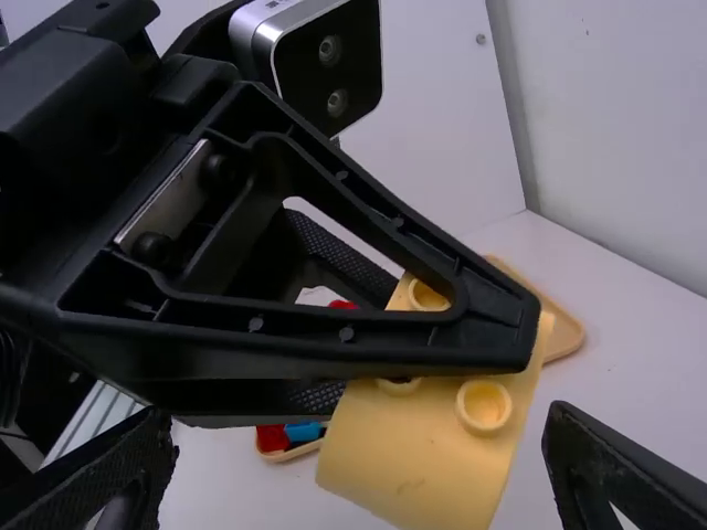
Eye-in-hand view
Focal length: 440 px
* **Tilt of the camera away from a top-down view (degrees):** 67
